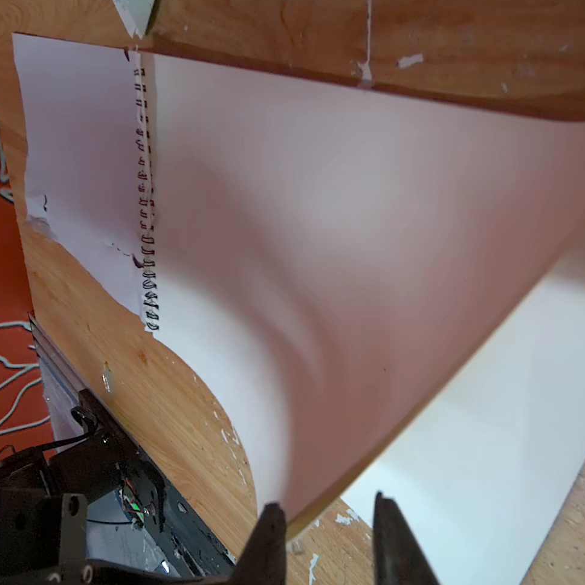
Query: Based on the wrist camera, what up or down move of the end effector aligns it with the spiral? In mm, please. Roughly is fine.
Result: up by 20
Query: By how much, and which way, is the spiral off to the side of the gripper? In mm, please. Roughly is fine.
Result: left by 132
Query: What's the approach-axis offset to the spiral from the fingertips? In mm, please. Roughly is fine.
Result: 227
